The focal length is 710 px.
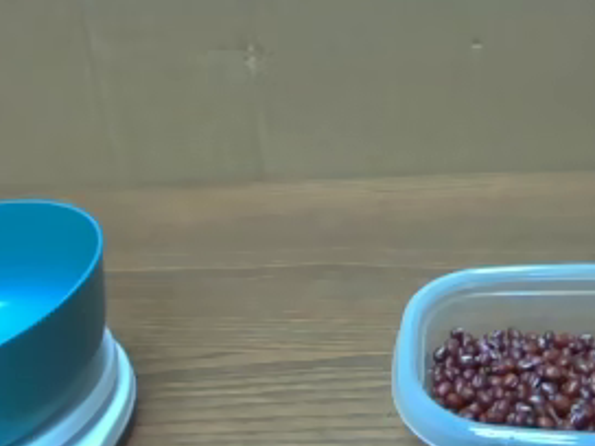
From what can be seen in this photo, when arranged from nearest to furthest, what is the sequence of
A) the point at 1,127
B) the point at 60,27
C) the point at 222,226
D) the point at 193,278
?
1. the point at 193,278
2. the point at 222,226
3. the point at 60,27
4. the point at 1,127

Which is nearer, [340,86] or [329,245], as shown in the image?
[329,245]

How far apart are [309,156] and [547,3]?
23.7cm

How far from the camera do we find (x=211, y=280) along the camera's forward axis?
511 millimetres

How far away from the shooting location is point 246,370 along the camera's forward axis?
41.6 centimetres

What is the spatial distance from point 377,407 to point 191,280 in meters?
0.19

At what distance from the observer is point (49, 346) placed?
1.006 feet

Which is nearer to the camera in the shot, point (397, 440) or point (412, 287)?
point (397, 440)

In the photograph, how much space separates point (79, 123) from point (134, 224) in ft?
0.44

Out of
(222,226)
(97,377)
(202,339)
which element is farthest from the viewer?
(222,226)

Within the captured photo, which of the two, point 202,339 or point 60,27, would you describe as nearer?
point 202,339

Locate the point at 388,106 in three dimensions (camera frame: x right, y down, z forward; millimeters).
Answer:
(78, -101, 608)

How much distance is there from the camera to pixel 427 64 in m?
0.59

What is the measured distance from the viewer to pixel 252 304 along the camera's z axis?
1.558 ft

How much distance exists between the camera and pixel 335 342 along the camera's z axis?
1.408 ft

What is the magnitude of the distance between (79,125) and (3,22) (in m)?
0.11

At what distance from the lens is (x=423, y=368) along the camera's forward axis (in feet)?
0.99

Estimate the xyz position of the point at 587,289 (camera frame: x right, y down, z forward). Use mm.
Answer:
(136, 31, 332)

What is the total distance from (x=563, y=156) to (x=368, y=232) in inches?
7.47

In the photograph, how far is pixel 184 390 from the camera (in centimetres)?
40.7

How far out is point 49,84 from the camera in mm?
662

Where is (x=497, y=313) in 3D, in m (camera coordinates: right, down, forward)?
(0.096, 0.043, 0.339)

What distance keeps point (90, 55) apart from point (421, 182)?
31.9 centimetres
